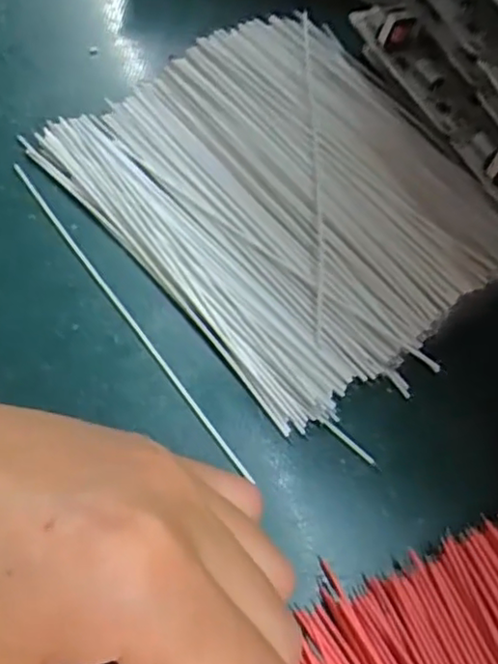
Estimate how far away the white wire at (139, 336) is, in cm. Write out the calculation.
Edges: (14, 166), (251, 483)
Actual size ≈ 12.8 cm
Size in pixels = sqrt((251 - 14)^2 + (483 - 166)^2) = 396 px
Focal length ≈ 660 px
Depth = focal length * actual size / size in pixels = 660 * 12.8 / 396 = 21.3 cm
